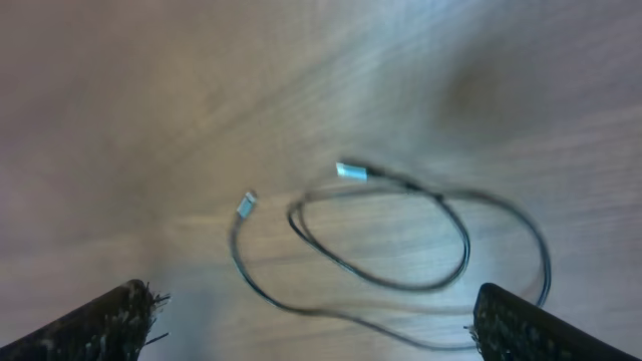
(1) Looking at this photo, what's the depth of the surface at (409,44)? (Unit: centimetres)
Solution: 26.0
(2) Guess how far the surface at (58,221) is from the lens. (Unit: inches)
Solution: 21.0
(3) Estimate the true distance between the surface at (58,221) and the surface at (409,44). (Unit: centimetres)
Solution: 59.9
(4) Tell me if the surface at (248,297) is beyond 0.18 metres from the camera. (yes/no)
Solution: yes
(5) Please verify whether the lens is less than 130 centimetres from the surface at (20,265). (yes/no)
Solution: yes
